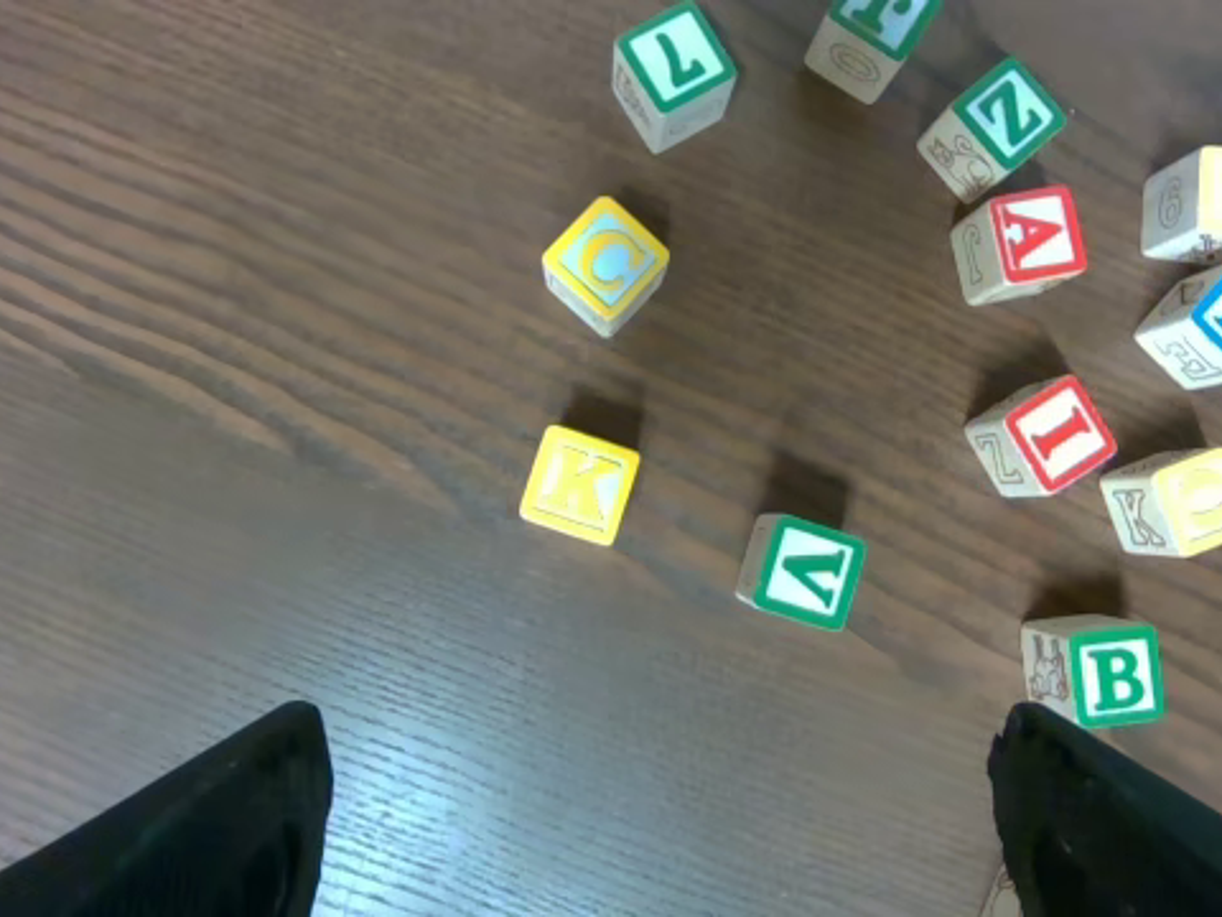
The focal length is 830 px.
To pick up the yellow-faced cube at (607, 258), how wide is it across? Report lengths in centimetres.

3.1 centimeters

